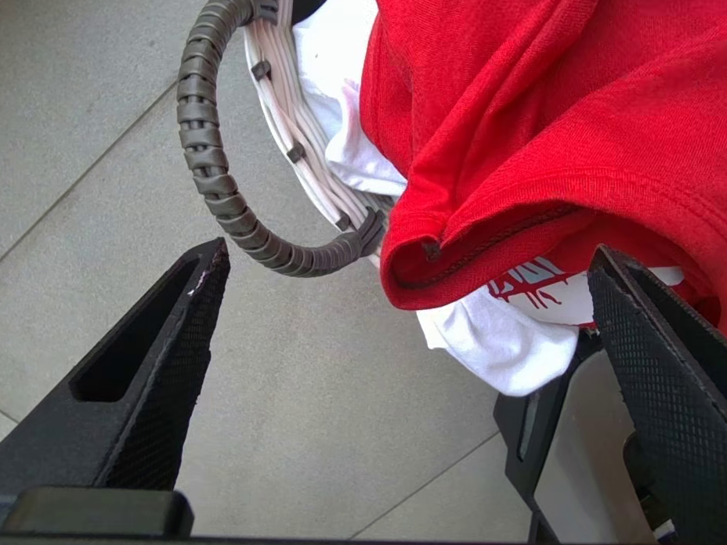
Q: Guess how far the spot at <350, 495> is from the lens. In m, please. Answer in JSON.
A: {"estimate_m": 0.75}
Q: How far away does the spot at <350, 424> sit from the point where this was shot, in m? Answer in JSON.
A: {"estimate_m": 0.70}
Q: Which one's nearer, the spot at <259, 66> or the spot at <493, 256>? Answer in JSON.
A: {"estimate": "spot at <493, 256>"}
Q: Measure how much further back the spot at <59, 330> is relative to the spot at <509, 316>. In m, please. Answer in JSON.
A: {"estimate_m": 0.35}
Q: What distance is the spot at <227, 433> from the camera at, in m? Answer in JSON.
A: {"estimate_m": 0.69}
